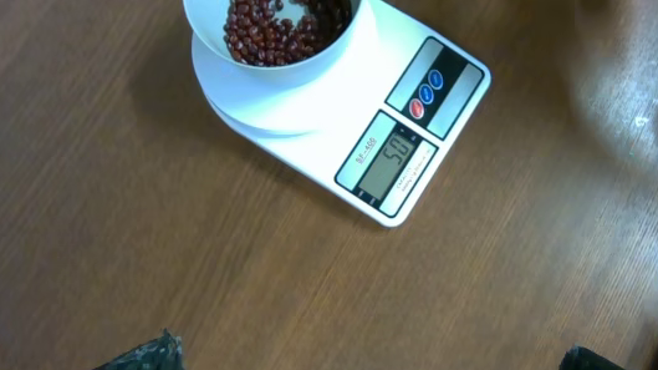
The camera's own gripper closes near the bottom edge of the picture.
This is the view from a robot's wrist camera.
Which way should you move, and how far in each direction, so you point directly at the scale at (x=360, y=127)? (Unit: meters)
Left by 0.012 m / up by 0.000 m.
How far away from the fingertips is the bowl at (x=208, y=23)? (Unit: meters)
0.280 m.
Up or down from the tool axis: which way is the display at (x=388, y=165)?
Down.
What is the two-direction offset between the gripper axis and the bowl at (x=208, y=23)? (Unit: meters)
Left by 0.118 m / up by 0.074 m.
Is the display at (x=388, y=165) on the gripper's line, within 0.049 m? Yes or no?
Yes.
